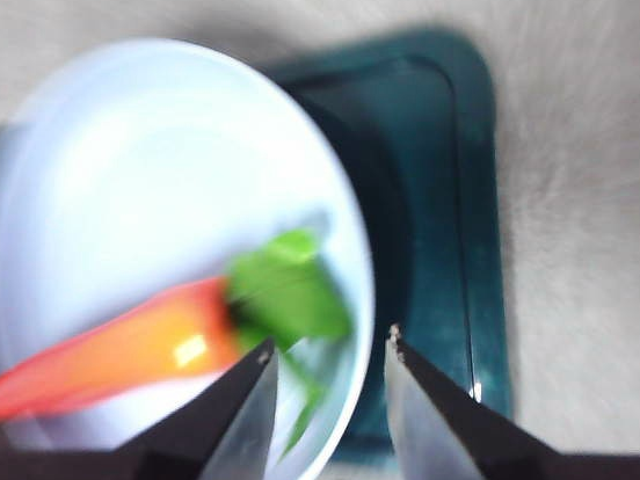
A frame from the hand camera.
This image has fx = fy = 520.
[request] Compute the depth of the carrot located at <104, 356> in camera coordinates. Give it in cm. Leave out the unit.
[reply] 20.9
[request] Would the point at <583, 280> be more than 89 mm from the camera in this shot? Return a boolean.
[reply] true
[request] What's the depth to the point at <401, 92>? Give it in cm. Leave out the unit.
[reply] 19.4
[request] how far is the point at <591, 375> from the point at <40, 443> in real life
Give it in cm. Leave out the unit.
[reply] 23.3
